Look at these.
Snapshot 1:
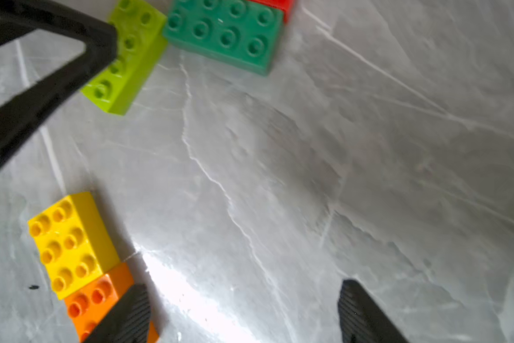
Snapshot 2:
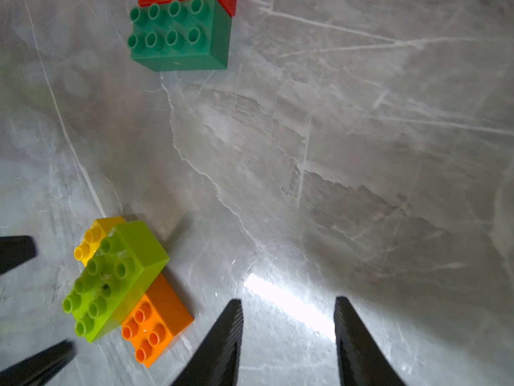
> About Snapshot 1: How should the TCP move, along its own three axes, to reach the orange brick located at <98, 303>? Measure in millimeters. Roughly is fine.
78 left, 68 down and 46 forward
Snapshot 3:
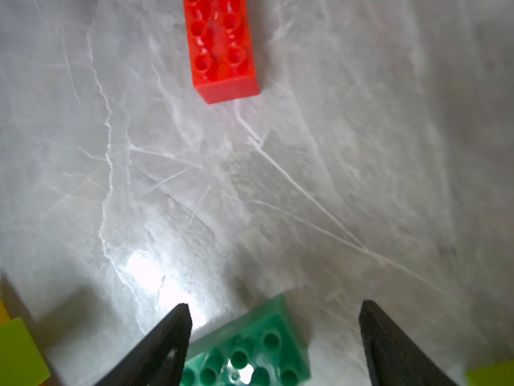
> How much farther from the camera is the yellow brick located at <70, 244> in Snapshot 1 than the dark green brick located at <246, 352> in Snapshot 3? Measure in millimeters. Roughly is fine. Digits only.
75
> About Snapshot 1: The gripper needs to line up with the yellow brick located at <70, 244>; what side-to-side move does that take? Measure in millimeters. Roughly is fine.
98 left
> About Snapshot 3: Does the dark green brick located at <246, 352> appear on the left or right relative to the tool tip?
left
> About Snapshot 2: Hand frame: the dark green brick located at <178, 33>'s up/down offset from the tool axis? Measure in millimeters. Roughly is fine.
102 up
